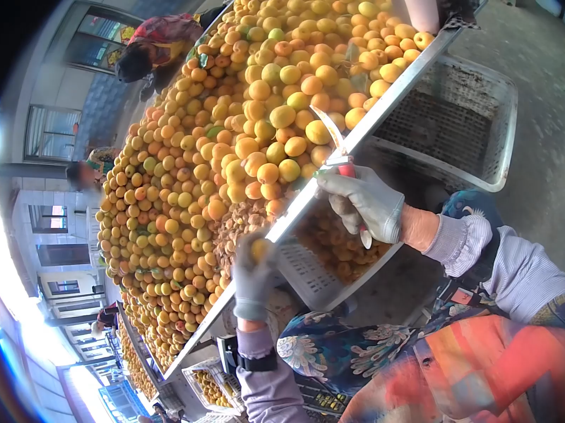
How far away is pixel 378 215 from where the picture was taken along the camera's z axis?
0.724ft

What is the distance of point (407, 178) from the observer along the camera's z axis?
2.333 ft

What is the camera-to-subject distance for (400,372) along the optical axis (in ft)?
0.686

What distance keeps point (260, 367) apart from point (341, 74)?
54.0cm

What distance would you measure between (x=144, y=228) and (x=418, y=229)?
699 millimetres

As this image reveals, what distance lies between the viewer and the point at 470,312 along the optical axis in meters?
0.231

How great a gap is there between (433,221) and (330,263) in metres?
0.601

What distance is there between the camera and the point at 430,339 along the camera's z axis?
0.735 ft

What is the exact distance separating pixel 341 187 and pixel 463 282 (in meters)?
0.203

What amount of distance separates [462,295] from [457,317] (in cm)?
13.1

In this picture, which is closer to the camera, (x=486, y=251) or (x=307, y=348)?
(x=486, y=251)

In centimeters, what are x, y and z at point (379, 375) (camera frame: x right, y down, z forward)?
(13.4, 24.3, 22.7)

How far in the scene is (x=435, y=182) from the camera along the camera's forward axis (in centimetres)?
62.2

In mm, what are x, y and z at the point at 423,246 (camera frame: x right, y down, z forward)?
(166, 41, 215)

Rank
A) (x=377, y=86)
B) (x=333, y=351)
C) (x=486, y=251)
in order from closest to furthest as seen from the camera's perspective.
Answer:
(x=486, y=251)
(x=377, y=86)
(x=333, y=351)

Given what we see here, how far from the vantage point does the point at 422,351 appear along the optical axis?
0.213m

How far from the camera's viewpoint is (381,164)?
740 mm

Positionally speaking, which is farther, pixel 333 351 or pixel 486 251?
pixel 333 351

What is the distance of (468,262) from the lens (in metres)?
0.173

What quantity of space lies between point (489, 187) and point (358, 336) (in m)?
0.451

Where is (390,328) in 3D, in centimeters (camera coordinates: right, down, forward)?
(25.1, 28.5, 41.8)

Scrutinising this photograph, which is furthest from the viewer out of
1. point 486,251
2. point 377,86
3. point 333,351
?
point 333,351
